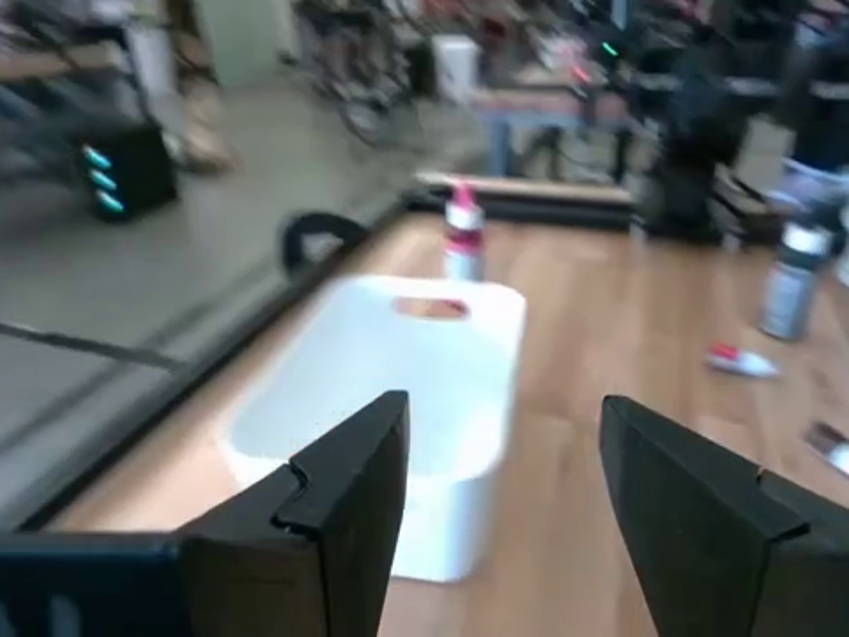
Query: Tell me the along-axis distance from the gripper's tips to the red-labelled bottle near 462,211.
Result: 17.0 in
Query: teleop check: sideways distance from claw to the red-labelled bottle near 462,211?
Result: Left 0.5 in
